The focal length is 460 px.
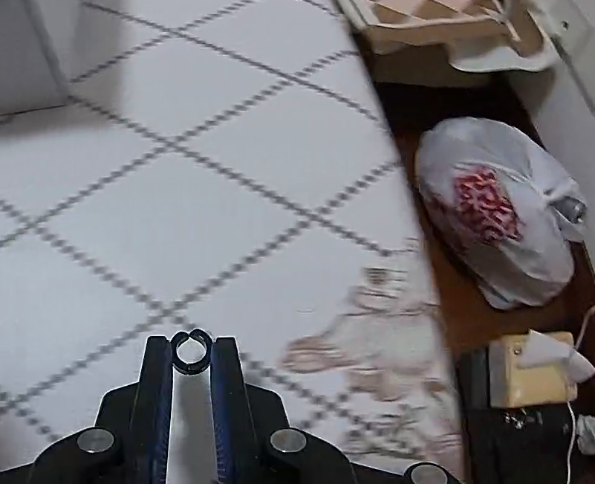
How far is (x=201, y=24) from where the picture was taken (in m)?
0.206

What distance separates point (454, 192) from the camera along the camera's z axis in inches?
22.84

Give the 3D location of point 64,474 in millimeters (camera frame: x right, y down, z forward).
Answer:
(-34, 37, 58)

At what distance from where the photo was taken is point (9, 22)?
0.126 metres

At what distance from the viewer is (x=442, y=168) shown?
24.50 inches

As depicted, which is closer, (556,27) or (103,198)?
(103,198)

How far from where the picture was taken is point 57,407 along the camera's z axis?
129 millimetres

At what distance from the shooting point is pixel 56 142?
16.8 cm

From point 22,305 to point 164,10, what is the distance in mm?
161

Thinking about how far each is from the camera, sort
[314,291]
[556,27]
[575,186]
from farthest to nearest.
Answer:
[556,27]
[575,186]
[314,291]

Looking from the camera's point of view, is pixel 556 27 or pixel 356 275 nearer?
pixel 356 275

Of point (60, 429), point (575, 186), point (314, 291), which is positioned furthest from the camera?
point (575, 186)

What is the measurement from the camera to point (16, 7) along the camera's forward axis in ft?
0.397

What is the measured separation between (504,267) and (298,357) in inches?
20.10

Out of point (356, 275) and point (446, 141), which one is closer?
point (356, 275)

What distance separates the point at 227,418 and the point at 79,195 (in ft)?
0.380

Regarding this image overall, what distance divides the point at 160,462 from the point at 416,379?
0.342 ft

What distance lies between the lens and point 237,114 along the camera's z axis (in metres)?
0.186

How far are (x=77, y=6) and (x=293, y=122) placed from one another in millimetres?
126

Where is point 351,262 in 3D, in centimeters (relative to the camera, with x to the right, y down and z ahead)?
(2.0, 0.7, 16.7)

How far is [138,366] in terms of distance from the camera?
0.460ft

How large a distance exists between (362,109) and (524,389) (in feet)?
1.666

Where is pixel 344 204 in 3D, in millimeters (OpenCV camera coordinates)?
(18, -14, 176)
